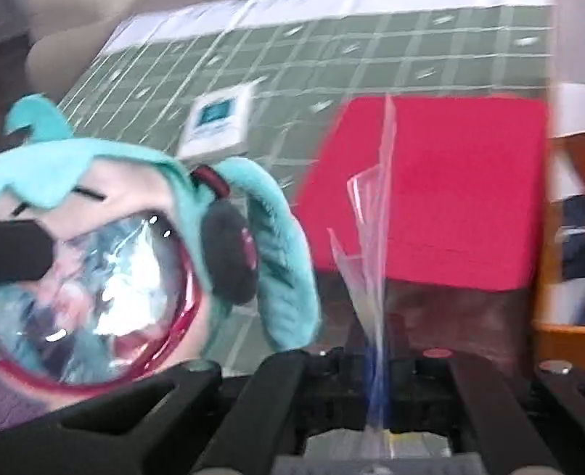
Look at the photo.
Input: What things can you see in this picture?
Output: I can see black gripper jaws, clear plastic, a plush item with turquoise hair, a flat red item, a small white packet, and part of an orange-edged box on a green patterned surface.
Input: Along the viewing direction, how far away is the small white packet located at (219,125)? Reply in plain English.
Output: It's roughly 20.4 in from the lens.
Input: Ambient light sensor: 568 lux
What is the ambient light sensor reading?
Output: 568 lux
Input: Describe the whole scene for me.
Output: A black gripper reaches in from the bottom over a green surface with a grid and flower pattern, with clear plastic sticking up between its jaws. On the left is a plush item with turquoise hair and a shiny clear window, and behind it lies a small white packet. A flat red item lies beyond the gripper, and an orange-edged box is partly visible on the right.
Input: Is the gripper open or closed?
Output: The gripper looks closed, with its black jaws together around a thin piece of clear plastic.
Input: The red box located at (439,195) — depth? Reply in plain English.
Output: 9.5 in.
